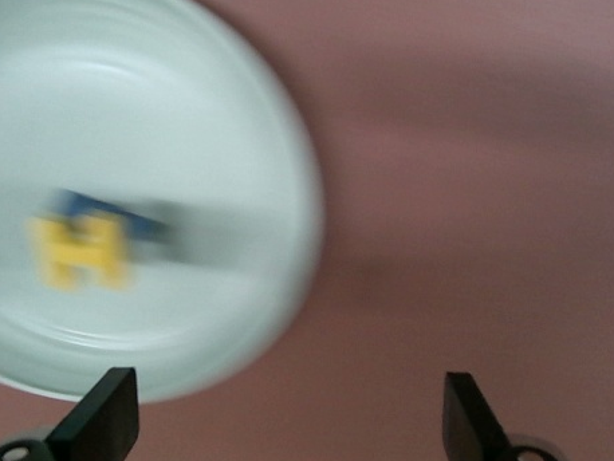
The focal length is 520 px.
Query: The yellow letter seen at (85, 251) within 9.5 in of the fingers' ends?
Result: Yes.
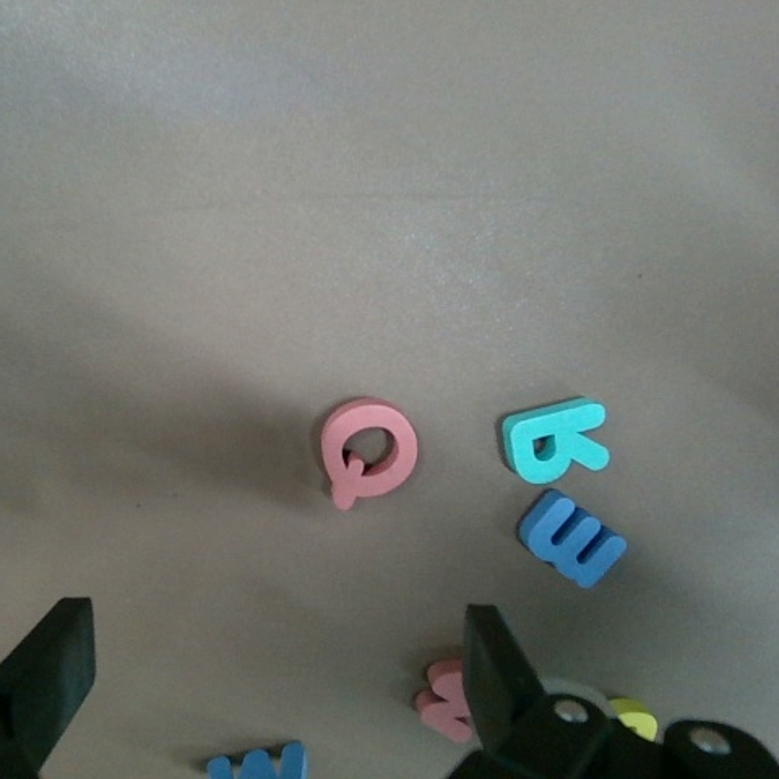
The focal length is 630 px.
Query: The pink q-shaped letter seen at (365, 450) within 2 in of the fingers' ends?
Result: No.
